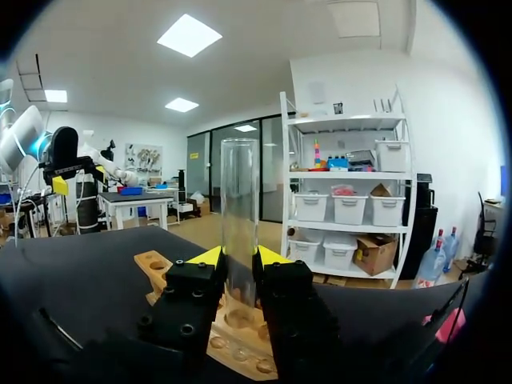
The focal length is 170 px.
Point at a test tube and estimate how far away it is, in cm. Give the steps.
Position in the image: (238, 152)
Opposite edges: (222, 233), (257, 233)
Span in the image = 257 - 222 = 35 px
True span ≈ 2.1 cm
Distance = focal length × true span / span in the image = 170 × 2.1 / 35 = 10.2 cm
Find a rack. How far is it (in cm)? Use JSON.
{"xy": [363, 128], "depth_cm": 132.4}
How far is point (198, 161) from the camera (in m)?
4.934
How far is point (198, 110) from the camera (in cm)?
409.4
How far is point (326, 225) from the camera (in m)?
1.222
